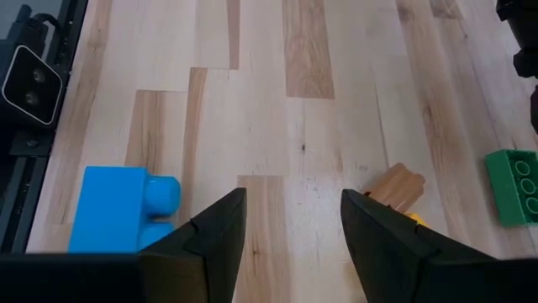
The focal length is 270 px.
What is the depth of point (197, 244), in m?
0.062
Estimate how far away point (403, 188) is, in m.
0.204
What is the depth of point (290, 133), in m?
0.239
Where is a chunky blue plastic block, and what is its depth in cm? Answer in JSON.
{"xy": [128, 196], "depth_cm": 17.4}
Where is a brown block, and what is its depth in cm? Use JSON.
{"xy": [397, 190], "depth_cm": 20.3}
